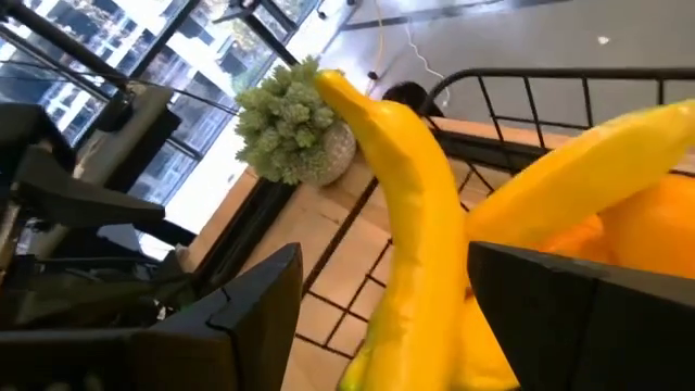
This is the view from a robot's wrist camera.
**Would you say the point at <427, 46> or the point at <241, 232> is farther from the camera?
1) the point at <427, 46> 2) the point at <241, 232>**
1)

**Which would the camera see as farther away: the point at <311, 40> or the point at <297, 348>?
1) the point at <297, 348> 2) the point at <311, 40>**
2)

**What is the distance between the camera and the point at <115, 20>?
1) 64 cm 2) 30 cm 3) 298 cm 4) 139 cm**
3)

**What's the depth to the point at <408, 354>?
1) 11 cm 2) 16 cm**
2)

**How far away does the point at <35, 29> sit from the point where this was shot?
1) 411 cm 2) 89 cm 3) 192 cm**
2)

